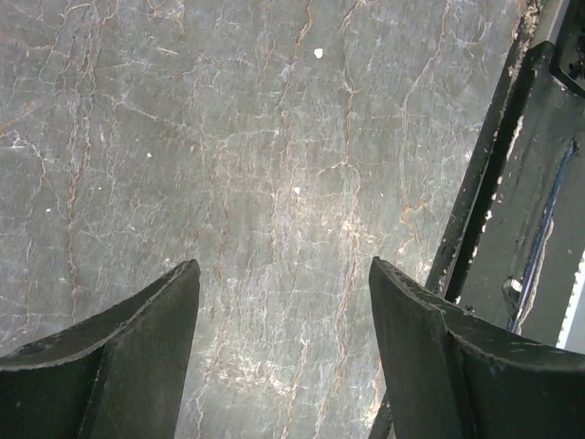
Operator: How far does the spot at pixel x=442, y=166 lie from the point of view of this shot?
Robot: Approximately 32.1 cm
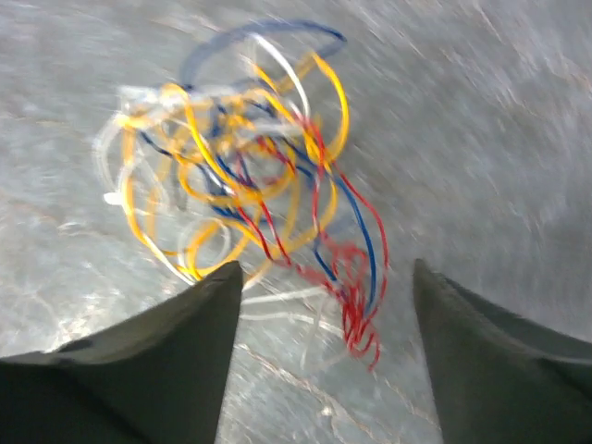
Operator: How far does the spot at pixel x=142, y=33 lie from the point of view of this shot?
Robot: Approximately 20.4 cm
